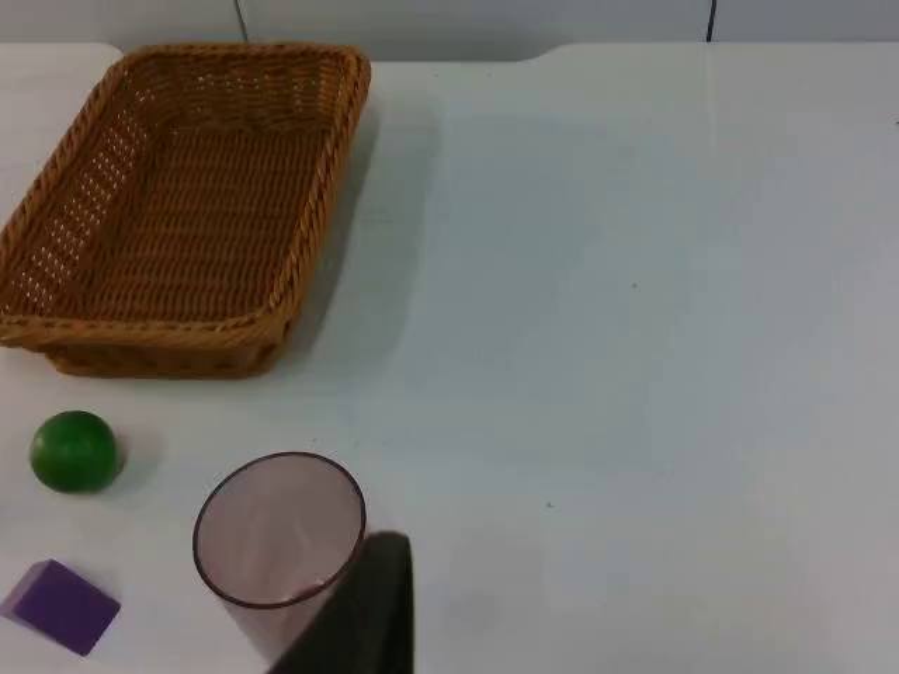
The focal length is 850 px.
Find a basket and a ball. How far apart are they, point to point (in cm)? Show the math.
Basket: pixel (141, 334), depth ≈ 45.8 cm
Ball: pixel (75, 451), depth ≈ 45.3 cm
Offset across the image ≈ 6.9 cm
Depth offset = 45.8 − 45.3 = 0.5 cm
Total distance = √(offset across the image² + depth offset²) = √(6.9² + 0.5²) = 6.9 cm
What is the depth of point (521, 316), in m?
0.535
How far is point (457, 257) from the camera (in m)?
0.574
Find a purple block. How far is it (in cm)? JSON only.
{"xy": [59, 607], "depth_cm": 41.3}
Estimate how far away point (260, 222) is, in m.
0.608
